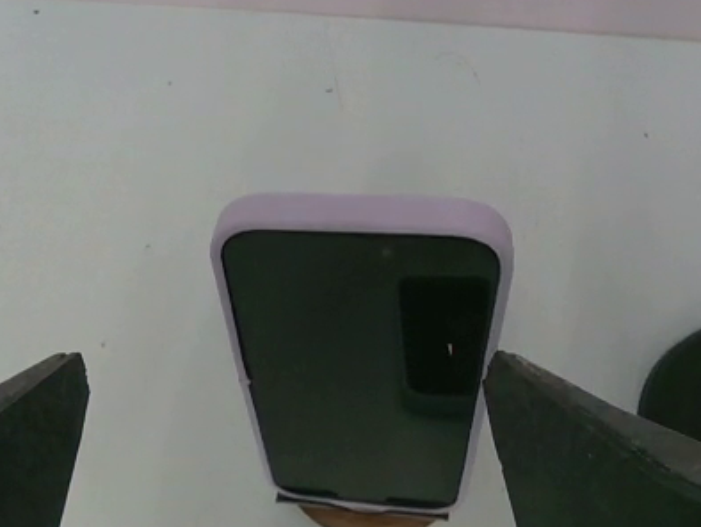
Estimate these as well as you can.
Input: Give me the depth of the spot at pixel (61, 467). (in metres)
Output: 0.129
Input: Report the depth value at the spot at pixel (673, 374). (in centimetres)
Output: 32.9
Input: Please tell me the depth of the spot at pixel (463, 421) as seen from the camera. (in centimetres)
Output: 21.5
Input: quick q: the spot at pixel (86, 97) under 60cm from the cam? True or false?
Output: True
